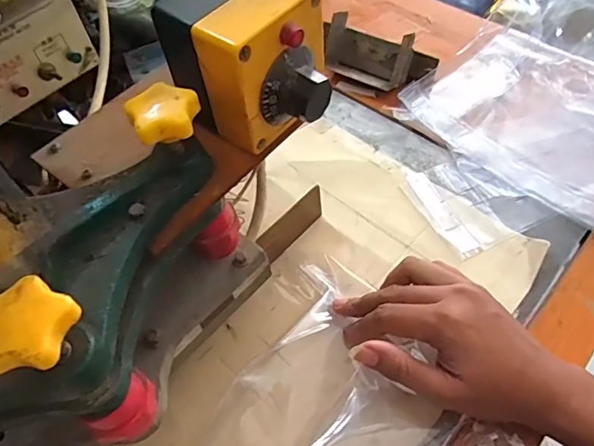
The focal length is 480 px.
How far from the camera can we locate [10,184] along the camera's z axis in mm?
174

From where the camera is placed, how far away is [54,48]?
0.447 m

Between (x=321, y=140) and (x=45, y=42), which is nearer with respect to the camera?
(x=45, y=42)

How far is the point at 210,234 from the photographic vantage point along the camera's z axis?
1.040 feet

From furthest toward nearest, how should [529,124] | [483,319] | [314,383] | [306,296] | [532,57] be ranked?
[532,57] → [529,124] → [306,296] → [314,383] → [483,319]

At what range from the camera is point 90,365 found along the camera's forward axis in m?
0.210

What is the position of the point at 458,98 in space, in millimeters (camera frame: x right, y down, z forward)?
(181, -140, 537)

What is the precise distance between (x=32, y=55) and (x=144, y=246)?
284 mm

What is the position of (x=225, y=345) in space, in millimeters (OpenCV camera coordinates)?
(-59, 102, 400)

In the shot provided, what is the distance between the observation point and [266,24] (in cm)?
24.3

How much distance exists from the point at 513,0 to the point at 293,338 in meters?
0.499

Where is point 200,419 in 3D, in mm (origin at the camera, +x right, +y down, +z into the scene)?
(-73, 149, 362)

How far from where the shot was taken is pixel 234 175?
29.3cm

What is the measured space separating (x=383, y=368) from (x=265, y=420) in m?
0.105

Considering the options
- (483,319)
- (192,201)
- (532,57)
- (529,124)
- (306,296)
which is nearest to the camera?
(192,201)

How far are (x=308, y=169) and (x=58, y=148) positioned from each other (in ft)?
0.810

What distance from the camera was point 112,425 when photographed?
25.0 cm

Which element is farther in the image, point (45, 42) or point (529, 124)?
point (529, 124)

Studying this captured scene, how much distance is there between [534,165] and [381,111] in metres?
0.170

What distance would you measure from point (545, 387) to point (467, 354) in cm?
5.7

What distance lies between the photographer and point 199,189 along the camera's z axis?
0.280m

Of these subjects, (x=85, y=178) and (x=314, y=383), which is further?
(x=314, y=383)

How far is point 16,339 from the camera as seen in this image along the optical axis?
0.574 feet
